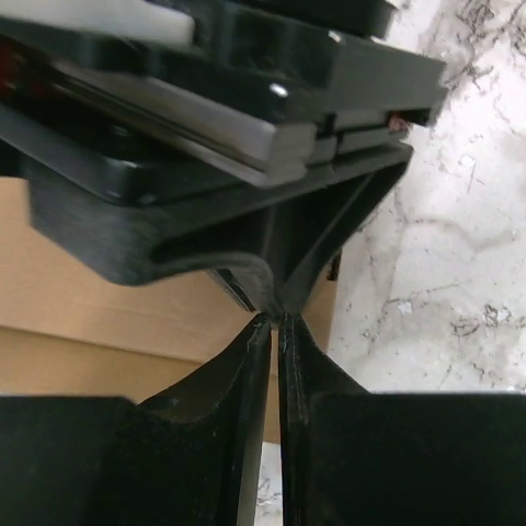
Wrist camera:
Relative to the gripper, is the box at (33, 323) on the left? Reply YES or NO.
YES
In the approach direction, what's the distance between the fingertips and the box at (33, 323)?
Estimated 1.5cm.
